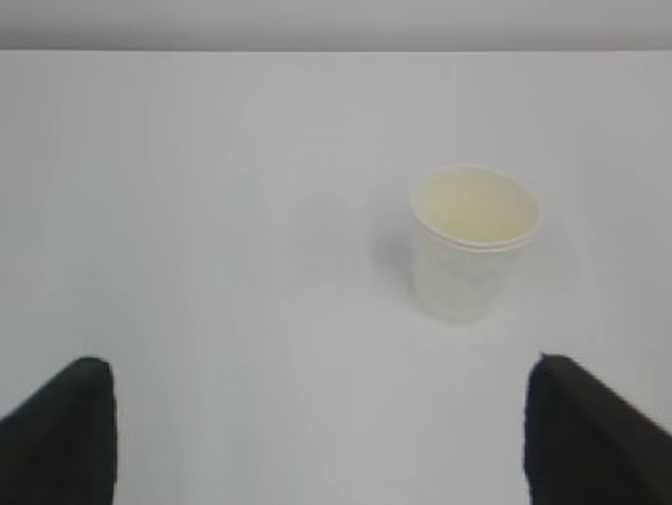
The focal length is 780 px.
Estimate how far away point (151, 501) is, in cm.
41.5
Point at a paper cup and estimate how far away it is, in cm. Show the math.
Position in the image: (476, 216)
Endpoints: (418, 302), (498, 173)
Apparent span = sqrt((498 - 418)^2 + (302 - 173)^2) = 152 px
Physical span ≈ 9.8 cm
Depth = focal length * physical span / apparent span = 780 * 9.8 / 152 = 50.3 cm
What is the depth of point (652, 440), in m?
0.089
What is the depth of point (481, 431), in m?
0.449
